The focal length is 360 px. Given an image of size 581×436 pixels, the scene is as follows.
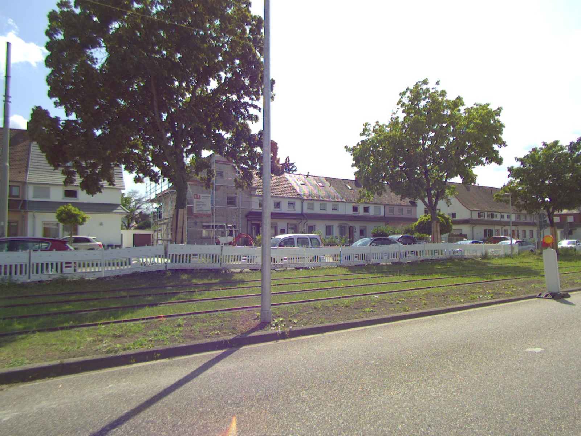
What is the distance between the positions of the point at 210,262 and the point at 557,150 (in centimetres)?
3001

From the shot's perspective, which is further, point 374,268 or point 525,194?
point 525,194

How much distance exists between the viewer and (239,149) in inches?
681

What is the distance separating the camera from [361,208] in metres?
44.4

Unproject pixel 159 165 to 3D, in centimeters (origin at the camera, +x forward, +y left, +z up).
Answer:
(1656, 615, 236)

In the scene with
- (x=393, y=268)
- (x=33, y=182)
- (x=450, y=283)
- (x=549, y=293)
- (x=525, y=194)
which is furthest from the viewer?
(x=525, y=194)

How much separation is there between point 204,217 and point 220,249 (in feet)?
63.8

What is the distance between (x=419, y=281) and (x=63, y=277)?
38.3ft

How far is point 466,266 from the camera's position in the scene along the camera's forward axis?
18.3 m

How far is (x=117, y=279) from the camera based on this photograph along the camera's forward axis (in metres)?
11.9

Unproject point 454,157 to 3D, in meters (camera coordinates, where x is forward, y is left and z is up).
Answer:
(22.70, -10.21, 3.66)

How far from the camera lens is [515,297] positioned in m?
8.98

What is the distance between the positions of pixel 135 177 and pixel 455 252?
65.2 feet

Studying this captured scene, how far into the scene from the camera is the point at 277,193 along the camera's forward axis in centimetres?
3771

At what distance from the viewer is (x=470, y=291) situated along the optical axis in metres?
9.67

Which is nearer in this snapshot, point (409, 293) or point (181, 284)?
point (409, 293)

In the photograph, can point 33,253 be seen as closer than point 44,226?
Yes

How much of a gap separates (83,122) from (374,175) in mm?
14841

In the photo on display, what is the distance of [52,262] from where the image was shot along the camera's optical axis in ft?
38.7

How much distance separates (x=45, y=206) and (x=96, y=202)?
347 cm

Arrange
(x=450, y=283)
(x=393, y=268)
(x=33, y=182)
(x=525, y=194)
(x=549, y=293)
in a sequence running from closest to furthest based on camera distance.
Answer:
(x=549, y=293), (x=450, y=283), (x=393, y=268), (x=33, y=182), (x=525, y=194)

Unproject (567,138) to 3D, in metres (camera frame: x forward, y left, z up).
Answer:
(29.31, -22.16, 6.13)

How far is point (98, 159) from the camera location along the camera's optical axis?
15.5 metres
